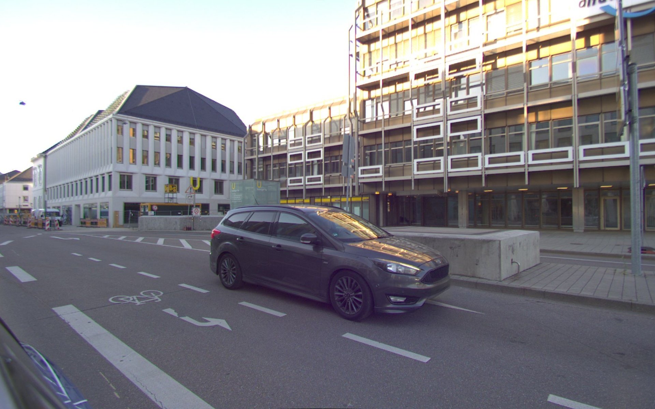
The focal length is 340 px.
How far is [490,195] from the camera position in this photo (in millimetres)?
29749

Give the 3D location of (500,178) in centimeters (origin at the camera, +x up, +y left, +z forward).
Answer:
(162, -1211, 2313)

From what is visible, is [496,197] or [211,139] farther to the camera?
[211,139]

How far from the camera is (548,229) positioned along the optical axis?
2661 centimetres

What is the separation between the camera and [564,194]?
2663 centimetres

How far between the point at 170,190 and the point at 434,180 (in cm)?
2956

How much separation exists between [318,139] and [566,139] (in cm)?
2187

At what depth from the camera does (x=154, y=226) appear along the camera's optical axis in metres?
29.5

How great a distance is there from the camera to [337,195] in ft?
114

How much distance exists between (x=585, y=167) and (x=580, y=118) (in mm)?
3591

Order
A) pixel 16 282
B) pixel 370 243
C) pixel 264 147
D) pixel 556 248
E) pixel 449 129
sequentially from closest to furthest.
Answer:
pixel 370 243 → pixel 16 282 → pixel 556 248 → pixel 449 129 → pixel 264 147

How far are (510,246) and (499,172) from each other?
18.2 m

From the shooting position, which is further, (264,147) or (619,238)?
(264,147)

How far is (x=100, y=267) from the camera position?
8866 mm

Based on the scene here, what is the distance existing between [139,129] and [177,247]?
35541 mm

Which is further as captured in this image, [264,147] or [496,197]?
[264,147]

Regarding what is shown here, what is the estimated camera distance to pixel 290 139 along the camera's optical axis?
4475 cm

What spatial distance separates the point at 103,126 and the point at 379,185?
3649cm

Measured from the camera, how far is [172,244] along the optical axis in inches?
579

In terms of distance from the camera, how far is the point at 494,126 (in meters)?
23.4

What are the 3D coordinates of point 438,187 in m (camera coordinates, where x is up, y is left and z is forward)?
(1.16, -8.78, 25.68)

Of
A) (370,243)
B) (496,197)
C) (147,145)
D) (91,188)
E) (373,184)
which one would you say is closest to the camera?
(370,243)

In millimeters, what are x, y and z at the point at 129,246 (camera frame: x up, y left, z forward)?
(-1734, 7894, 13898)
